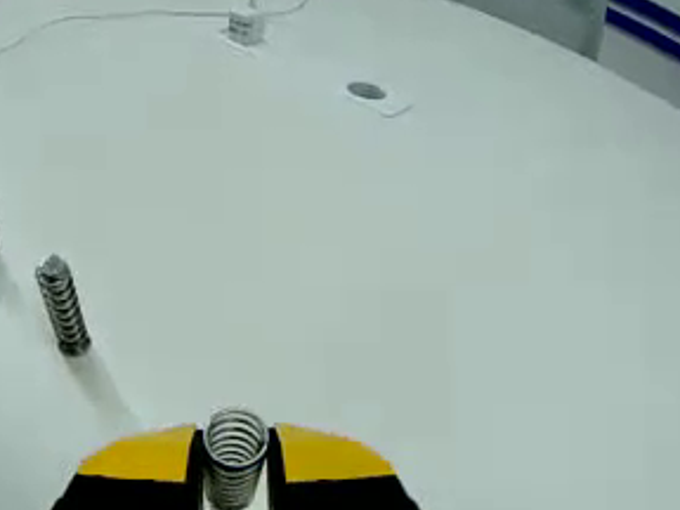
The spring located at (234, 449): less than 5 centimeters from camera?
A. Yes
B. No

B

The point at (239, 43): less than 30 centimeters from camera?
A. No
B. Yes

A

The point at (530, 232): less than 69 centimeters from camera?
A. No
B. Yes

B

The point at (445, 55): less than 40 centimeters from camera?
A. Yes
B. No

B

